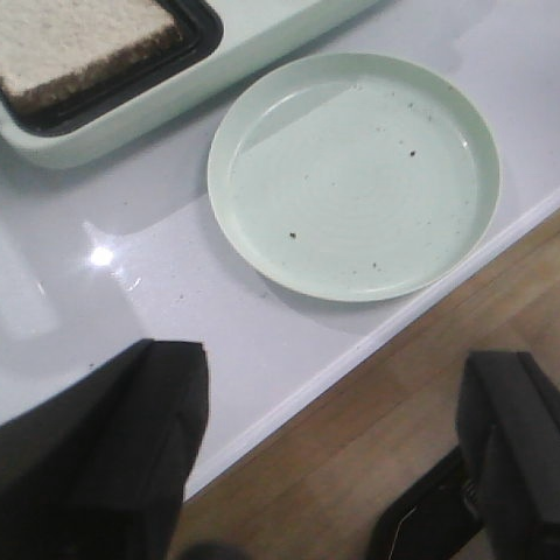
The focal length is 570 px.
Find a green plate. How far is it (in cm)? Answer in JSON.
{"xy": [355, 166], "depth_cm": 38.3}
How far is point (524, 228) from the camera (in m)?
0.370
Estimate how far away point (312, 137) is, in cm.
39.2
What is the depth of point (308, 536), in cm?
101.8
